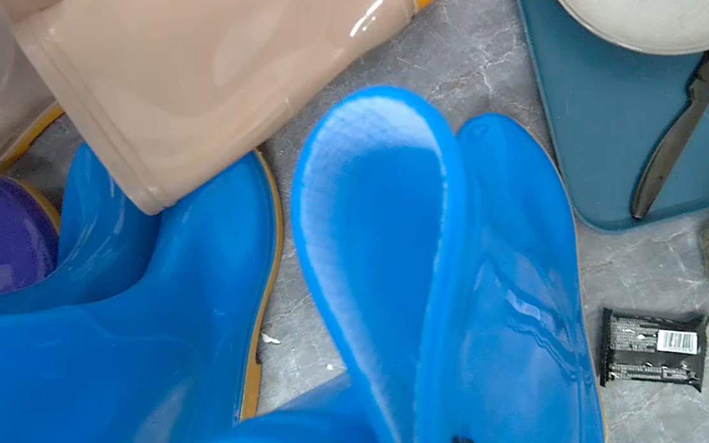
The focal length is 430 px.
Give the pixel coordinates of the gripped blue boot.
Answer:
(513, 269)

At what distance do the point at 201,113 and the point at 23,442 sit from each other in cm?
19.5

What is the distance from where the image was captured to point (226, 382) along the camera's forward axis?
32.3 centimetres

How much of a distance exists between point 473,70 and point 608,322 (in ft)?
0.705

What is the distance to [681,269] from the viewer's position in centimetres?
29.0

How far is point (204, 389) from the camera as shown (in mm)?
302

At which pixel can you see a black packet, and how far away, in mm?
[655,349], 282 mm

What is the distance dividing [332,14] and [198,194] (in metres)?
0.157

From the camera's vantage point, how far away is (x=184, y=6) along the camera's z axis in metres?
0.316

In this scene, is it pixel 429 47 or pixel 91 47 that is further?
pixel 429 47

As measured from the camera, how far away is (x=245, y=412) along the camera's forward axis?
1.154 ft

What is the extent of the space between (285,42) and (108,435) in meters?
0.244

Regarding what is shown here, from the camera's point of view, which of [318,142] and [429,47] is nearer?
[318,142]

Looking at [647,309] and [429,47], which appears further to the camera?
[429,47]

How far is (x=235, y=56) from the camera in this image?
31.8 centimetres

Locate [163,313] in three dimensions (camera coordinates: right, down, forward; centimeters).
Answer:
(-11.3, 5.2, 28.6)

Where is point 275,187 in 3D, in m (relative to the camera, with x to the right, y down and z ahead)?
(-0.061, -0.026, 0.367)

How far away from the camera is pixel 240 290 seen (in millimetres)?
340

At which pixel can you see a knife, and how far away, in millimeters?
[684, 124], 290 millimeters

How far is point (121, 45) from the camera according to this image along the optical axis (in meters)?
0.317
